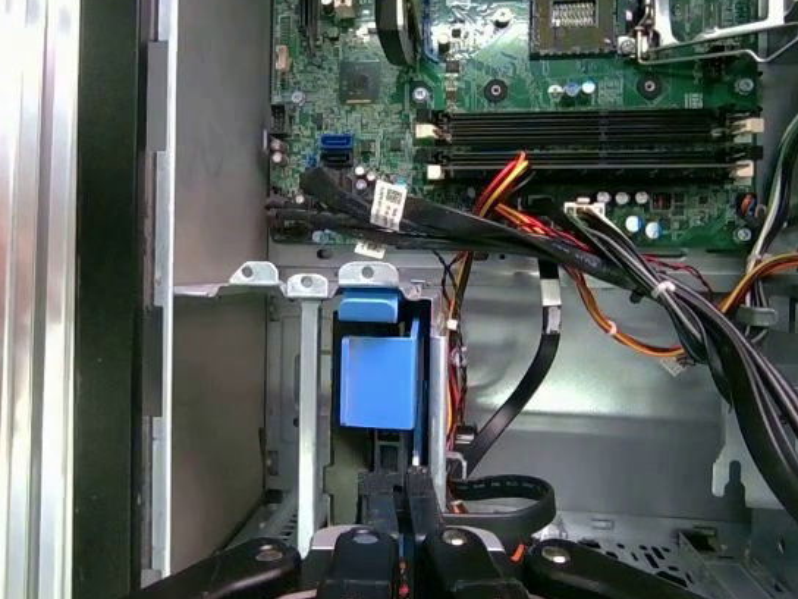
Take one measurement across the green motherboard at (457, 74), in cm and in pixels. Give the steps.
Physical span ≈ 24.2 cm
Edge pixels: (273, 70), (757, 81)
Span in pixels = √((757 - 273)² + (81 - 70)²) = 484 px
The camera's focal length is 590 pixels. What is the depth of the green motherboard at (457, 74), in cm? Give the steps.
Depth = focal length · physical span / span in pixels = 590 · 24.2 / 484 = 29.5 cm
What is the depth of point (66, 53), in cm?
35.9
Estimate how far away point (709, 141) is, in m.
0.27
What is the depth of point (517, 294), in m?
0.31
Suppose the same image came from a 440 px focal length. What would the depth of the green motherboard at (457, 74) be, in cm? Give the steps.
Depth = focal length · physical span / span in pixels = 440 · 24.2 / 484 = 22.0 cm
